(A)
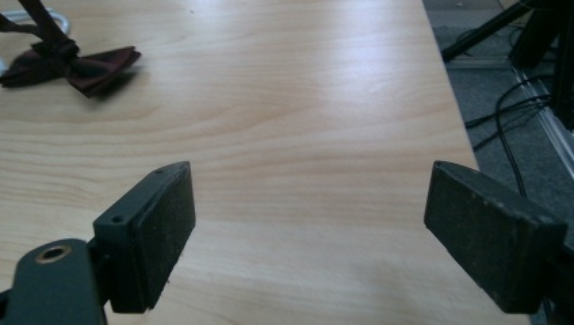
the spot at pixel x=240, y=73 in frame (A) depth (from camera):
9 inches
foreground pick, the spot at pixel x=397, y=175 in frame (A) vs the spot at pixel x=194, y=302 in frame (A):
The spot at pixel x=194, y=302 in frame (A)
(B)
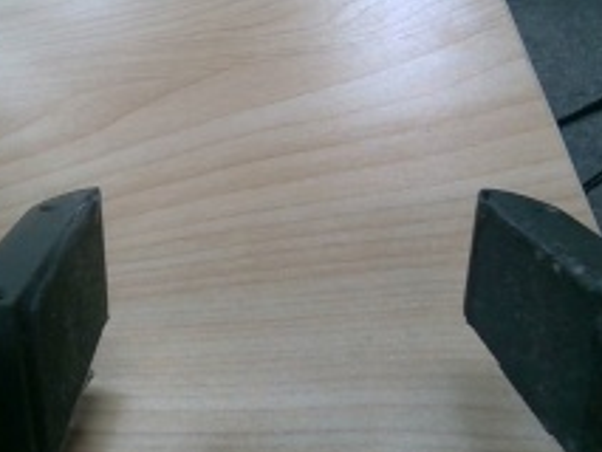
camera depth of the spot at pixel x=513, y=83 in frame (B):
7 inches
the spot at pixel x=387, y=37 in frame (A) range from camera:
9 inches
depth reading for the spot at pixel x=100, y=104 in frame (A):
9 inches
